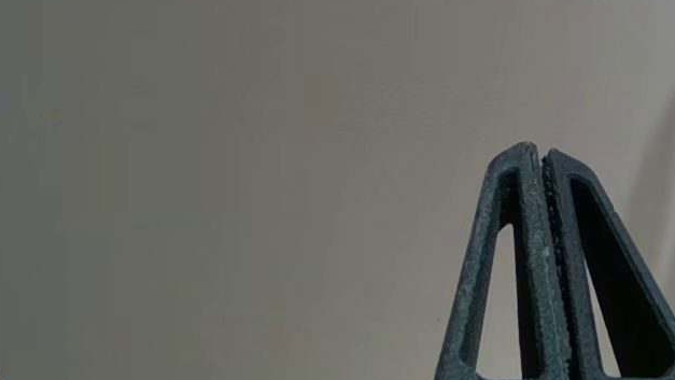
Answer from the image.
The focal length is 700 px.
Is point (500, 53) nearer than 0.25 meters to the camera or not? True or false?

False

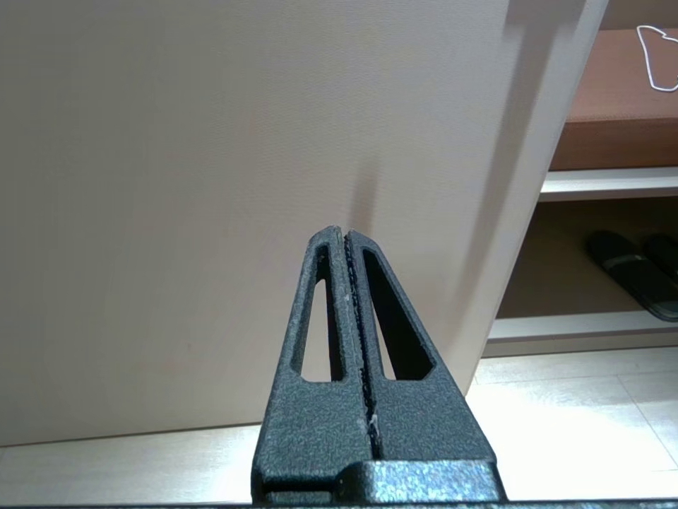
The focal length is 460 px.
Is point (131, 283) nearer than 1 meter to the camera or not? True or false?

True

